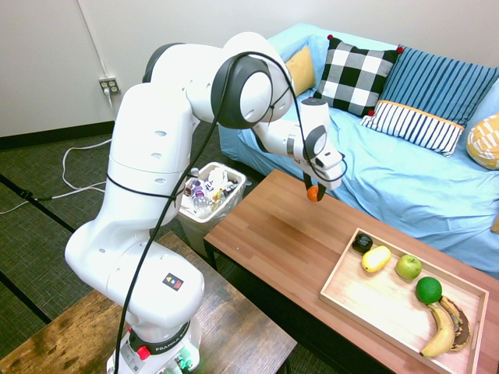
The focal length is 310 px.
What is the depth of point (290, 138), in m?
0.774
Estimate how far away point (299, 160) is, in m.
0.994
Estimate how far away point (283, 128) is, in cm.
78.6
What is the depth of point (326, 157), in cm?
85.6
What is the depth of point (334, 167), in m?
0.865
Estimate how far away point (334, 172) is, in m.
0.863
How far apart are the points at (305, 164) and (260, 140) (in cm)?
22.1
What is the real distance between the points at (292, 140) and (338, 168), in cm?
18.4
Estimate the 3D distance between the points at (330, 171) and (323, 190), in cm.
12.4
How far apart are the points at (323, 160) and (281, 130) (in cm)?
15.6
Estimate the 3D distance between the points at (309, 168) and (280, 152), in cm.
18.3
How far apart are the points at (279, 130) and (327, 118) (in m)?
0.136
